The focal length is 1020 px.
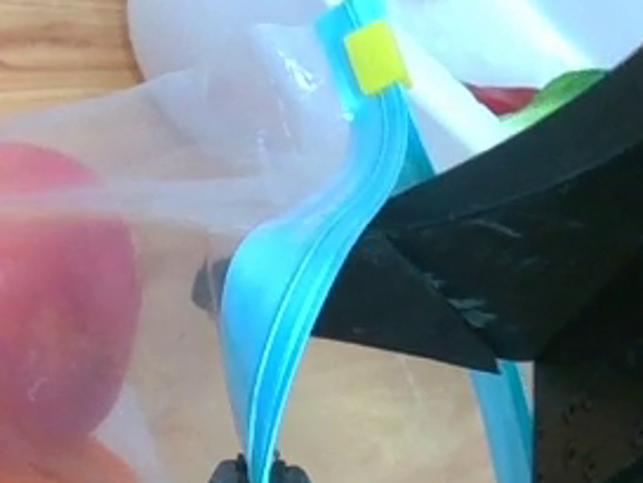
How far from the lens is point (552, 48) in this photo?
0.62 meters

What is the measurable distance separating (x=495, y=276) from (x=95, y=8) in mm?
296

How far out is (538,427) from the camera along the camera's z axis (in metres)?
0.21

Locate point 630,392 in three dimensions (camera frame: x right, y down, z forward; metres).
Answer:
(0.054, 0.027, 0.181)

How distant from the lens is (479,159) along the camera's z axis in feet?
0.62

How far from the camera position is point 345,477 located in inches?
17.73

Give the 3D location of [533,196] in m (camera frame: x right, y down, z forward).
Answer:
(0.036, -0.007, 0.176)

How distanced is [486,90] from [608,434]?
33.7cm

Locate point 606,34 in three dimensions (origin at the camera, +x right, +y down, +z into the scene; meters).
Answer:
(0.162, -0.116, 0.607)

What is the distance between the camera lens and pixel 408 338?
0.22 metres

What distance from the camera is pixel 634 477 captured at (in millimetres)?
178

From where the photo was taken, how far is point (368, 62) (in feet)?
0.69

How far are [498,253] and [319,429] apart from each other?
0.27 meters

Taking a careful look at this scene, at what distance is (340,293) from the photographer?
0.20 m

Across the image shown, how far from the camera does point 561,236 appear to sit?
0.19m
